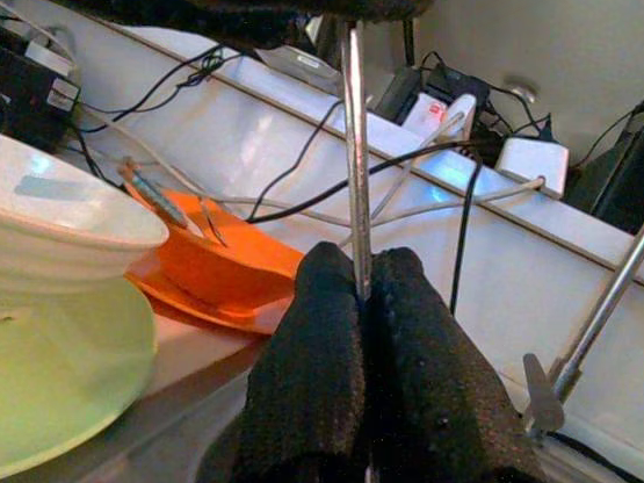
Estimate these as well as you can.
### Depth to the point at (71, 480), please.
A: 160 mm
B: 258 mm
A: 160 mm

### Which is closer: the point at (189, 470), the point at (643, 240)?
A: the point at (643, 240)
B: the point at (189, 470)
B: the point at (189, 470)

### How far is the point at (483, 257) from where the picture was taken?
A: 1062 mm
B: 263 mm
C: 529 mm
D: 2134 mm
C: 529 mm

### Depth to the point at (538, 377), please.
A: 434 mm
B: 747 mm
A: 434 mm

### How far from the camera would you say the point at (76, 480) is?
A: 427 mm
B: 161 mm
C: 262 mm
B: 161 mm

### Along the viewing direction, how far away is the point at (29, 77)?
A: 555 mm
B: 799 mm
A: 555 mm

